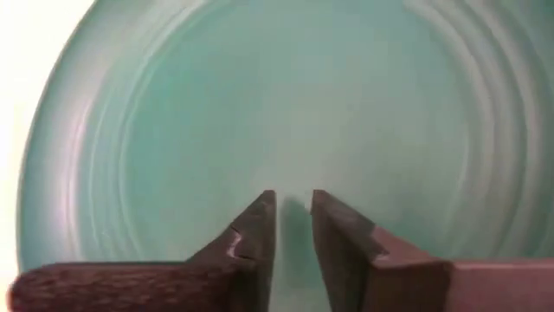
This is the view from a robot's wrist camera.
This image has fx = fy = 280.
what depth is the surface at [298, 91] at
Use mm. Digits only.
134
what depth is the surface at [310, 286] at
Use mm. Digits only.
107
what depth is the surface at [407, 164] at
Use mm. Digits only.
112
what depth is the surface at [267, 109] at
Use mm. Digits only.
136
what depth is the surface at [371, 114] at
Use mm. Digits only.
121
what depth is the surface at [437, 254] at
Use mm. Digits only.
106
